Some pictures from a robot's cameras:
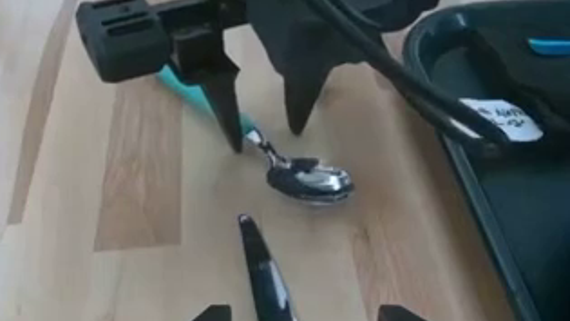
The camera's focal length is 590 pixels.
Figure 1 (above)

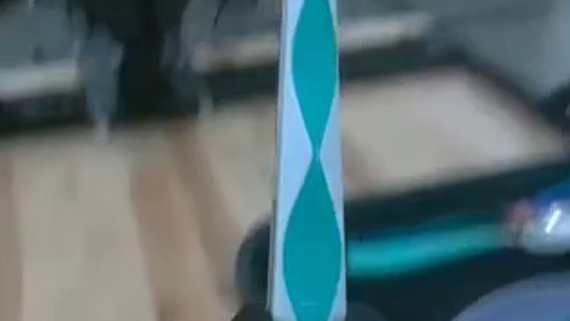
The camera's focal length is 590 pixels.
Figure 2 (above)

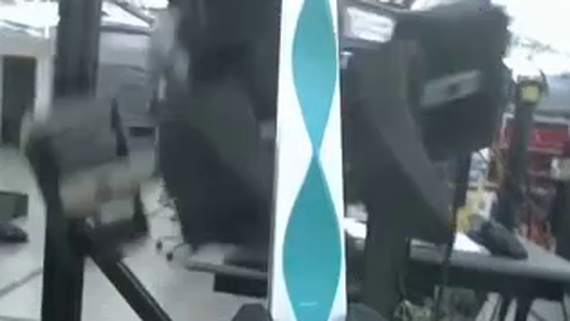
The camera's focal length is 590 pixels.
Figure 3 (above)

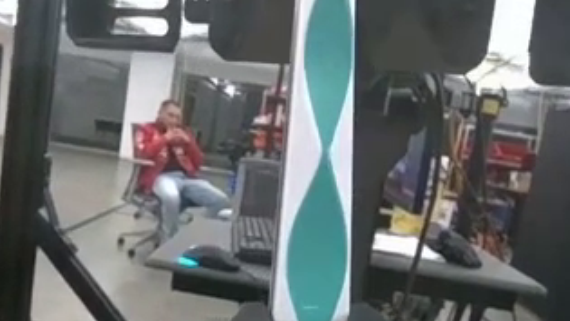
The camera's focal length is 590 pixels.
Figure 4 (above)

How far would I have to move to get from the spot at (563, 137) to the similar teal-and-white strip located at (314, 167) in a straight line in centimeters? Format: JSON {"answer_cm": 502.0}
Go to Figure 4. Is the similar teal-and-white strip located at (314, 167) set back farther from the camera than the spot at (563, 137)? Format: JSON {"answer": false}
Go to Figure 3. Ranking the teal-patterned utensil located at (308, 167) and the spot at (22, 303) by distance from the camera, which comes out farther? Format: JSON {"answer": "spot at (22, 303)"}
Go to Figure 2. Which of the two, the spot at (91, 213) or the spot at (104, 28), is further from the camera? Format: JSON {"answer": "spot at (104, 28)"}
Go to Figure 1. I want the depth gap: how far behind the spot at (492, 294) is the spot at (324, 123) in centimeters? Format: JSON {"answer_cm": 9.4}
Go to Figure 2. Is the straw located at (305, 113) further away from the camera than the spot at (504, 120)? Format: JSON {"answer": false}
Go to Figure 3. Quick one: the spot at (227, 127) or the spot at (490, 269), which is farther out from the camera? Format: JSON {"answer": "spot at (490, 269)"}
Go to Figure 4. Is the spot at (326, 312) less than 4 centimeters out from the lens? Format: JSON {"answer": false}
